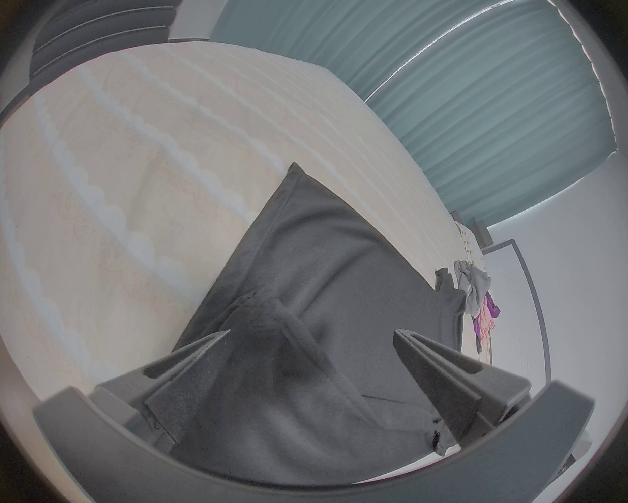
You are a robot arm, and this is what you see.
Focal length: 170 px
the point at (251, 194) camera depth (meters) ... 0.15
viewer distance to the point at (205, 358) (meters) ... 0.07
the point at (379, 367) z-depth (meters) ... 0.17
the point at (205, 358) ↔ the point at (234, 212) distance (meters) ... 0.11
